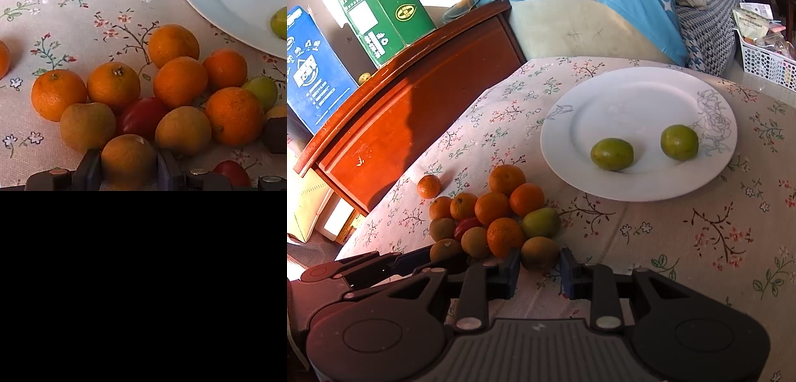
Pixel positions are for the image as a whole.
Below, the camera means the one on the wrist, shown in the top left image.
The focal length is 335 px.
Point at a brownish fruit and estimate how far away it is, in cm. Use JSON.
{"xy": [128, 162], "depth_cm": 14.0}
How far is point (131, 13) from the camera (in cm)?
26.6
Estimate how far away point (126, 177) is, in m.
0.141
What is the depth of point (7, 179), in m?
0.162
